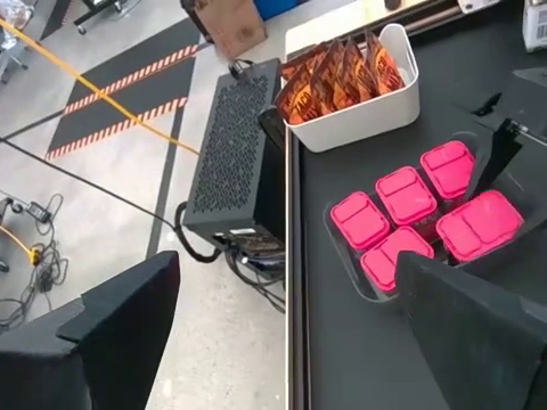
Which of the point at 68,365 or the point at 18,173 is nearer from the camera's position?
the point at 68,365

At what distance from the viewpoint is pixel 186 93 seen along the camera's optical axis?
2464 mm

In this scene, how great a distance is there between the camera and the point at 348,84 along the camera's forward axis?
522 mm

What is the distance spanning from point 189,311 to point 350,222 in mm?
1328

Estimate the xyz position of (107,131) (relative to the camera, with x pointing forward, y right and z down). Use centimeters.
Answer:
(273.2, -125.5, -55.7)

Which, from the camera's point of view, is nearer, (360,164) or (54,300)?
(360,164)

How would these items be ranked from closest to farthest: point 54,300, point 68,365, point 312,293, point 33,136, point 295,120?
point 68,365 < point 312,293 < point 295,120 < point 54,300 < point 33,136

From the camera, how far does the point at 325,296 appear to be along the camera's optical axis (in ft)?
1.602

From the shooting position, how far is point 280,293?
1.332m

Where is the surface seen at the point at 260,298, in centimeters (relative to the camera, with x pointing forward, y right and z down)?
(146.7, -5.3, 37.4)

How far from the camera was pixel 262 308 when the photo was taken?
1.448 m

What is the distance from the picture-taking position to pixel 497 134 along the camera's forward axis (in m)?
0.339

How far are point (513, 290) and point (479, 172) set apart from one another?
144 millimetres

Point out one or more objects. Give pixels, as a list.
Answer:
- clear tray [344,246]

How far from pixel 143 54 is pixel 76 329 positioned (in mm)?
3463

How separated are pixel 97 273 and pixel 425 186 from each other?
1994 mm

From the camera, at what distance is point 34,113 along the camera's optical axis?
11.679 feet

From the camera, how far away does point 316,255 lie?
523mm
